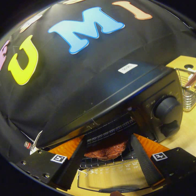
Seen from the camera, of the oven at <122, 89> and point <114, 60> the further one is point <114, 60>.
From the viewpoint of this photo, point <138, 77> is 8.3 centimeters away.
Weighing point <79, 145> against point <82, 40> for camera distance, the nearer is point <79, 145>.
From where the picture was taken, point <164, 107> is about 6.9 centimeters away.
Point <102, 47> is at a depth of 34.9 centimeters.
Looking through the camera, point <42, 49> is about 31.3 centimeters away.
